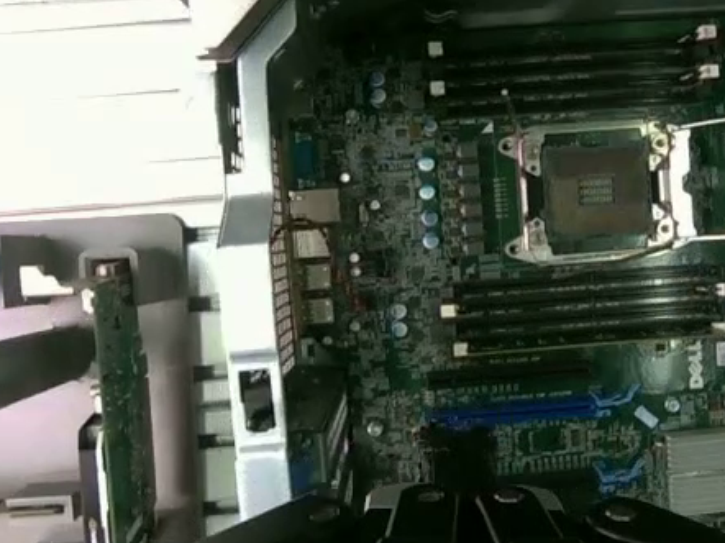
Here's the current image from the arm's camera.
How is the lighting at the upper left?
It is very bright and overexposed there.

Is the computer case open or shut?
Open

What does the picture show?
A gripper is over a green Dell motherboard in a metal case, with another green circuit board standing in a gray holder on the left.

What's the length of the vector from the point @ [122, 419] to the surface at [497, 360]? Roughly is fine.
192 mm

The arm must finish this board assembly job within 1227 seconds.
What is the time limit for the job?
1227 seconds

